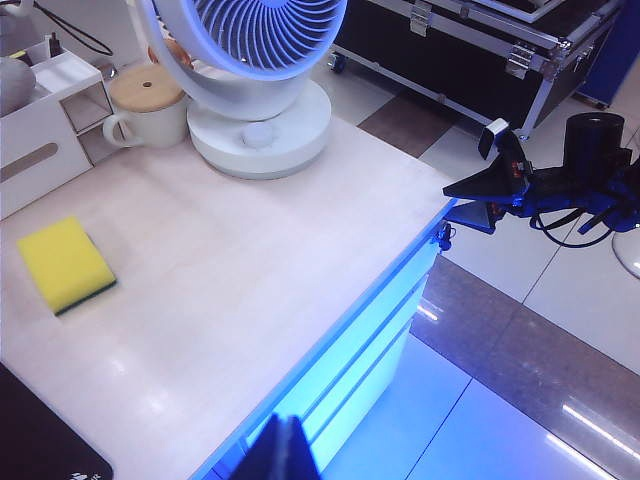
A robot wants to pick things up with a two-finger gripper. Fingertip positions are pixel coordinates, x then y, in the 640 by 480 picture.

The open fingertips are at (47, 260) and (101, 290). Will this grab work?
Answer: No

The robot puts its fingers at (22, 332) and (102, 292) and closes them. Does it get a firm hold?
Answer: No

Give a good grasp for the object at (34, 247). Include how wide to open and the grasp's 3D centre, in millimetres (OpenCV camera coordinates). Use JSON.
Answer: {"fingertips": [[28, 288], [108, 248]], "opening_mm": 89, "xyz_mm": [-295, 30, 520]}

